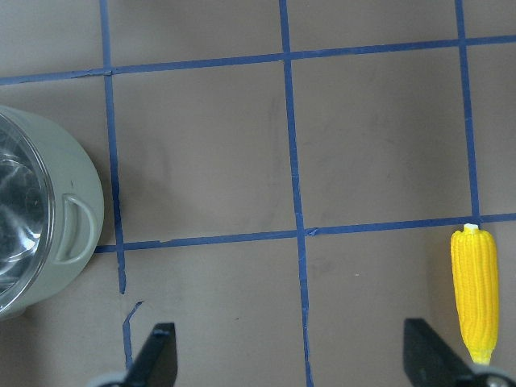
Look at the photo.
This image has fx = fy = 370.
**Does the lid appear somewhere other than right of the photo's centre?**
Yes

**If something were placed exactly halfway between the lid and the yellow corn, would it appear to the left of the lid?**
No

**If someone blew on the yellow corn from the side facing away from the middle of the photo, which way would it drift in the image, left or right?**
Left

